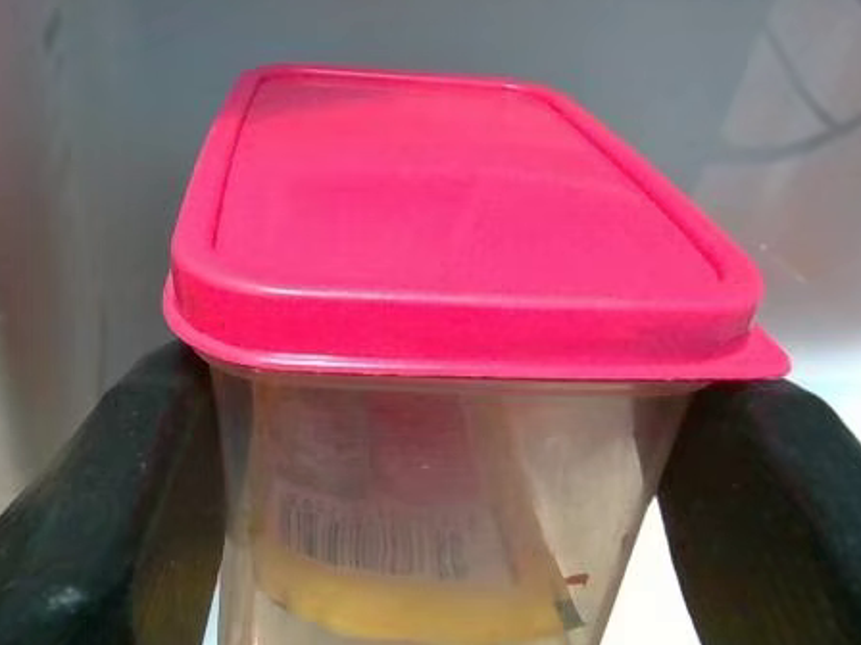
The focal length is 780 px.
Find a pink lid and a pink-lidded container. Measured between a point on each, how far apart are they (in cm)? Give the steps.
Pink lid: pixel (410, 225), depth: about 9.5 cm
Pink-lidded container: pixel (458, 311), depth: about 7.7 cm
Offset in the image plane: about 1.1 cm
Depth offset = 9.5 - 7.7 = 1.8 cm
Total distance = sqrt(offset in the image plane^2 + depth offset^2) = sqrt(1.1^2 + 1.8^2) = 2.1 cm
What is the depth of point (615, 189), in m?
0.115
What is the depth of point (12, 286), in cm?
9.9
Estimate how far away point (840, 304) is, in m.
0.386
